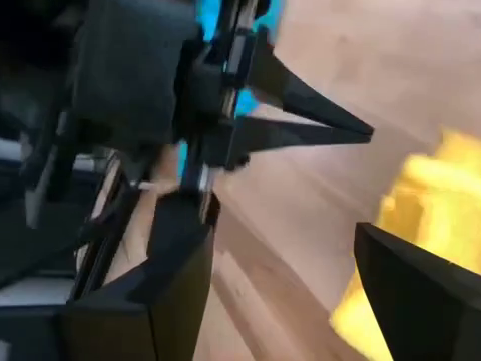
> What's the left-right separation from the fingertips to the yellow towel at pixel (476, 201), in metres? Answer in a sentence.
Taken left-right from the claw, the yellow towel at pixel (476, 201) is located 0.111 metres to the right.
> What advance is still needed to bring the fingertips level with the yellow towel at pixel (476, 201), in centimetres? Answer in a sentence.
Moving straight along its axis, the tool tip reaches the level of the yellow towel at pixel (476, 201) after 6.7 centimetres.
